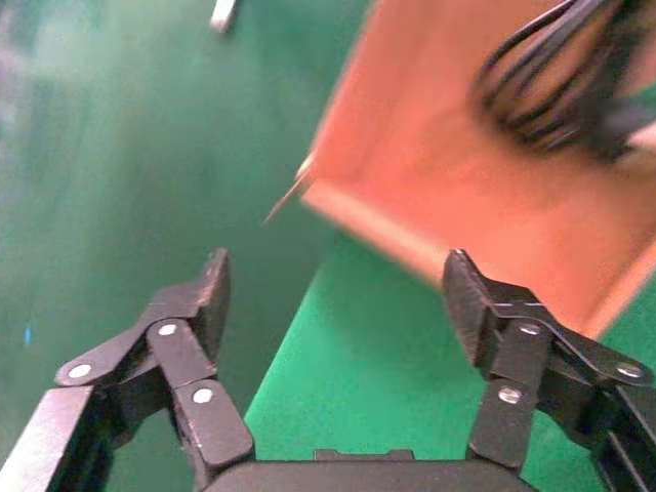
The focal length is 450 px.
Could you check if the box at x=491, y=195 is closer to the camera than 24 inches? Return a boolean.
true
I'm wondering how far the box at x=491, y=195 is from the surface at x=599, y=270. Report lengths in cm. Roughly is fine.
7
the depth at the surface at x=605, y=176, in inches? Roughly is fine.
9
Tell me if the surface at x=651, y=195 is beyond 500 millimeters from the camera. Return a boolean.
false
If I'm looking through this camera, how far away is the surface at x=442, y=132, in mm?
281
